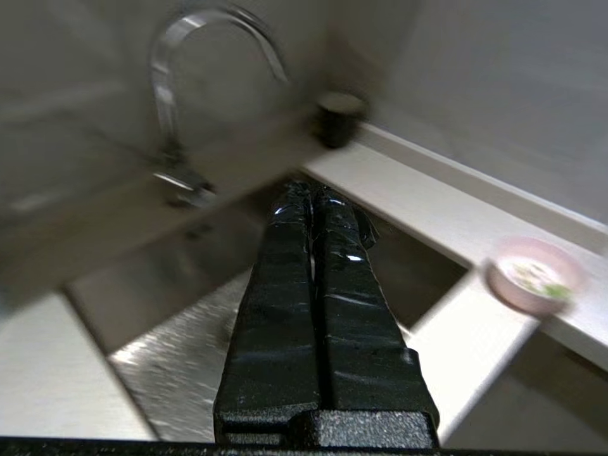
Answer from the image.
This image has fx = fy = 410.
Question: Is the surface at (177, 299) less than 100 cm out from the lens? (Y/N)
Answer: Y.

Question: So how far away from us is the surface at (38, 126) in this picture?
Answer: It's roughly 53.5 cm from the lens.

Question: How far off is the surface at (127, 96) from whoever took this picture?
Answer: It's about 60.5 cm away.

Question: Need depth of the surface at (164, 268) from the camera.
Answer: 68.7 cm.

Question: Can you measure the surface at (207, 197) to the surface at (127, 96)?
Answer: I'd say 19.4 cm.

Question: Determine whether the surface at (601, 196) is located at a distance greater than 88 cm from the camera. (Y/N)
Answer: N.

